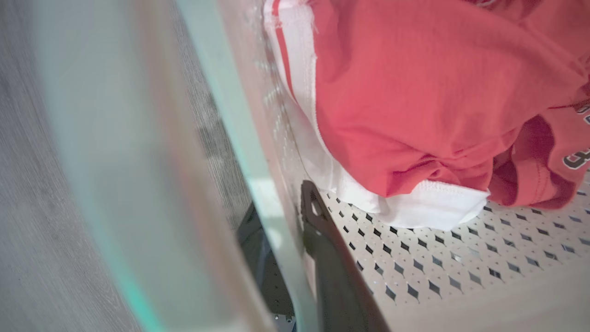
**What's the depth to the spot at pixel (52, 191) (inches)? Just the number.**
14.2

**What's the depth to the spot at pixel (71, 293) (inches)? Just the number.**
15.1

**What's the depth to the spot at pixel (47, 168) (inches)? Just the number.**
13.9

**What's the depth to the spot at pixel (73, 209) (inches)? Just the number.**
14.5

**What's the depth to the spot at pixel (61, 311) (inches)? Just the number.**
15.3

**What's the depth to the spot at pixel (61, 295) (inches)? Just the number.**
15.1

